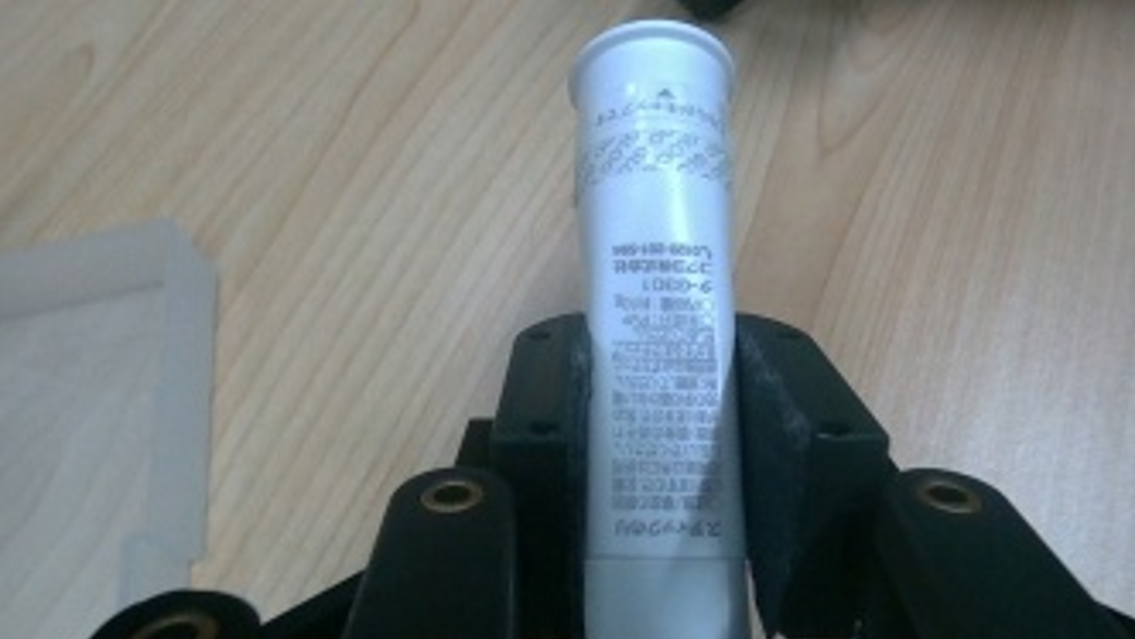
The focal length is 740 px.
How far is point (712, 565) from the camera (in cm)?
9.0
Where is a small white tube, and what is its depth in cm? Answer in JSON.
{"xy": [664, 586], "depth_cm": 8.9}
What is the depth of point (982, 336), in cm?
15.3
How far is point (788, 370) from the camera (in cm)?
8.8
